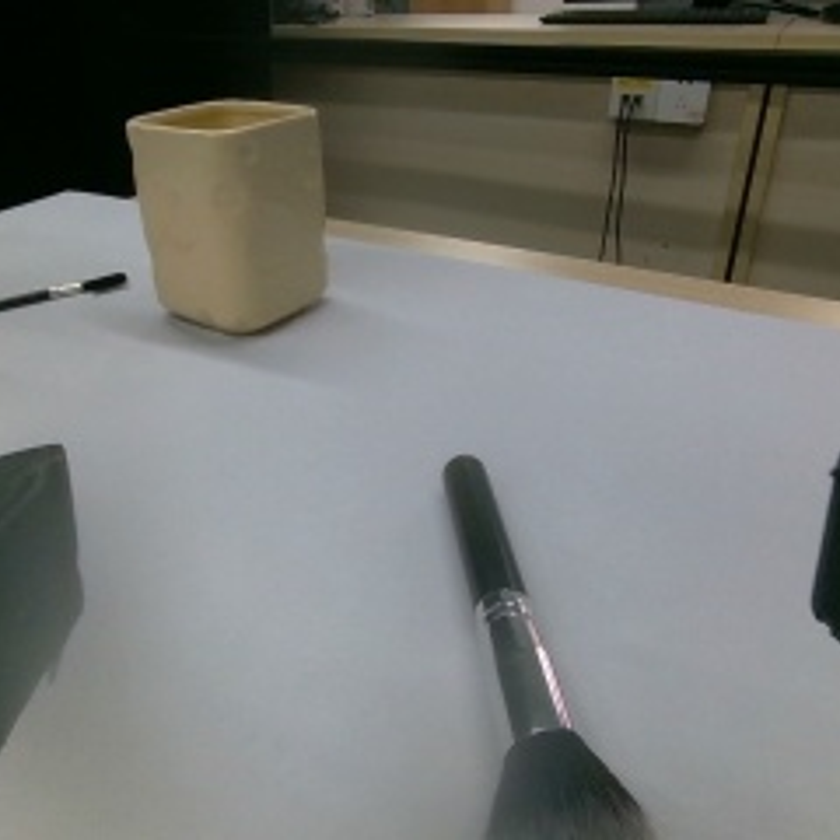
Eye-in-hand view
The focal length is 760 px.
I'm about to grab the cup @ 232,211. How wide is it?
9.5 cm.

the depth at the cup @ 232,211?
37.5 cm.

